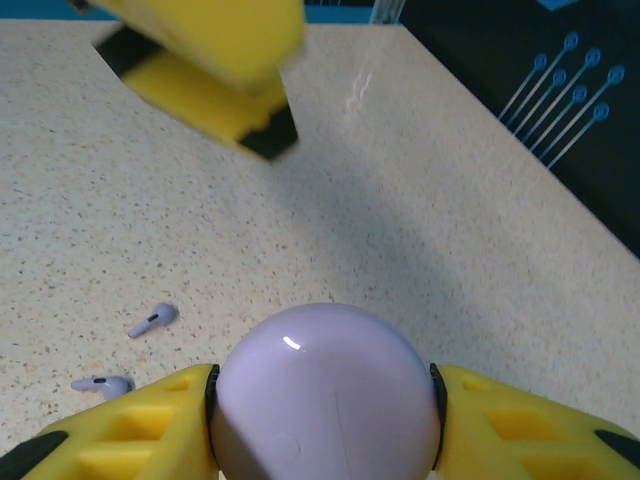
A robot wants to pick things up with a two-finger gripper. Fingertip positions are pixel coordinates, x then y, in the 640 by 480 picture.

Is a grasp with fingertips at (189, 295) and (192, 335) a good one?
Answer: No

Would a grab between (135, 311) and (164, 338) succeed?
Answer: Yes

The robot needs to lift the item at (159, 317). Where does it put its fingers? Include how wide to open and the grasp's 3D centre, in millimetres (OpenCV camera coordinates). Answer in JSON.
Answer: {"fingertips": [[133, 355], [168, 293]], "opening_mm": 52, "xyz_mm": [-122, 57, 281]}

